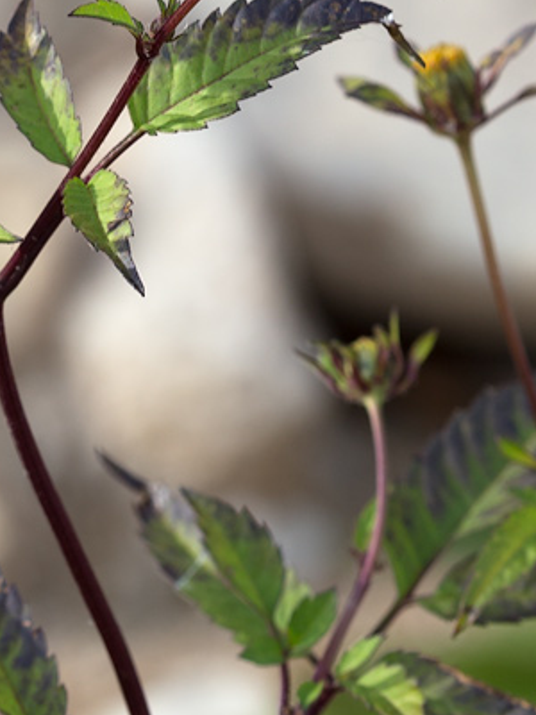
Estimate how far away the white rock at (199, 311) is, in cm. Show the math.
Edge pixels: (133, 151), (222, 486)
Physical span ≈ 12.0 cm
Span in the image = √((222 − 133)² + (486 − 151)²) = 347 px
Focal length ≈ 5670 px
Depth = focal length × physical span / span in the image = 5670 × 12.0 / 347 = 196.1 cm
